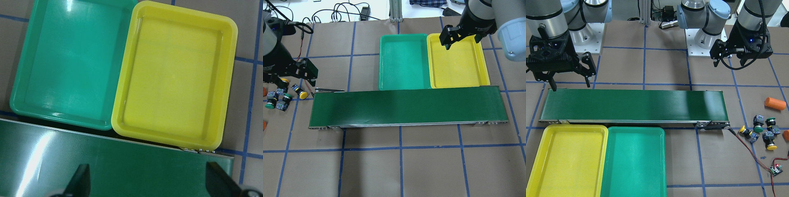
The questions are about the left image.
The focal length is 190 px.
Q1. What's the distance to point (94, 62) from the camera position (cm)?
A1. 47.5

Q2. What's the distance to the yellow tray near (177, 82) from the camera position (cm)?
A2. 47.7

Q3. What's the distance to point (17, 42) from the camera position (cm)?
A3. 47.5

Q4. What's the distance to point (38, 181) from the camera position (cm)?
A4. 38.6

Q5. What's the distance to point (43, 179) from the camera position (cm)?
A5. 38.7

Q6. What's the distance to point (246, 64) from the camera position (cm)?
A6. 48.8

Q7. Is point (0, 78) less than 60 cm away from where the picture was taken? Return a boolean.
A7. true

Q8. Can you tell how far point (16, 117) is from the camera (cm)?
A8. 46.0

